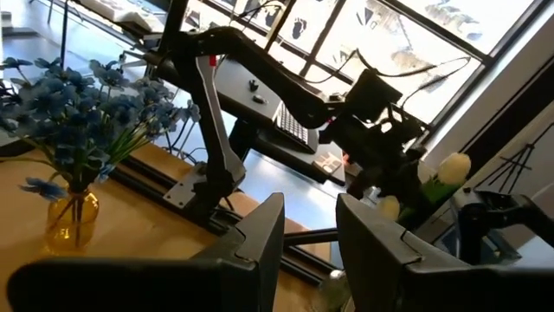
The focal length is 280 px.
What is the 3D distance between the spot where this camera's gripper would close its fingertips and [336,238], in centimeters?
48.3

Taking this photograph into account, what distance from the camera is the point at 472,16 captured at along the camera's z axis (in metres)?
2.663

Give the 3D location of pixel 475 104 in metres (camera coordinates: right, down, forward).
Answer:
(1.931, -0.536, 2.732)

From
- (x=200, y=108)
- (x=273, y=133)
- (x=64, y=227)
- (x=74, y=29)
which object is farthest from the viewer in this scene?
(x=74, y=29)

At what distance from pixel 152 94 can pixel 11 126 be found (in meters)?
0.138

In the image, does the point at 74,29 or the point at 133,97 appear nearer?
the point at 133,97

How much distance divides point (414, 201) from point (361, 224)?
16.37 inches

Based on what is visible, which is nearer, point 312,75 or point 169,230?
point 169,230

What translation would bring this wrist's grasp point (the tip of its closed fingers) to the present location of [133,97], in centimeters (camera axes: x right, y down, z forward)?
(-18.8, -9.4, 22.9)

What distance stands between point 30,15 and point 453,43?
4156 millimetres

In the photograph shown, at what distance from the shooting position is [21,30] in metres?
2.411

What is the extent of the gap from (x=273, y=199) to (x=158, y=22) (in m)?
2.046

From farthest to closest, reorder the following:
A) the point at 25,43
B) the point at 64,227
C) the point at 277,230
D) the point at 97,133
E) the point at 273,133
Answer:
the point at 25,43, the point at 273,133, the point at 64,227, the point at 97,133, the point at 277,230

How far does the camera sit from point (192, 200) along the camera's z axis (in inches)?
24.68

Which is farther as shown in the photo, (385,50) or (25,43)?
(385,50)

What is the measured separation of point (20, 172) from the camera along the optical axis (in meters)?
0.518

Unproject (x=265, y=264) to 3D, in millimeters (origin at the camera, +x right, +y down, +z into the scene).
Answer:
(-4, 26, 70)

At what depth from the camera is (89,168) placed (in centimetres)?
33.4

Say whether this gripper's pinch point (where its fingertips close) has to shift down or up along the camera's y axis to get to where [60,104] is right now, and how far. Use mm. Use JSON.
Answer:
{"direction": "up", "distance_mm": 78}

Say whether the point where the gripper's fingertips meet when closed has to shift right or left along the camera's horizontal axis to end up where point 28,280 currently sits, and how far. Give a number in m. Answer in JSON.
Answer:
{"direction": "left", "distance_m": 0.042}

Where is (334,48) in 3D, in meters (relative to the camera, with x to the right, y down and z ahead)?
(0.597, -1.194, 3.037)

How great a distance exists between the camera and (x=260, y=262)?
6.4 cm

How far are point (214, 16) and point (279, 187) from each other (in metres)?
1.967

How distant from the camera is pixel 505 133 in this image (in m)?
0.411

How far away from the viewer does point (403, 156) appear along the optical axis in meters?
0.433

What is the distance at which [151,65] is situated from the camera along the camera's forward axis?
2.840 feet

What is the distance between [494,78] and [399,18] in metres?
1.063
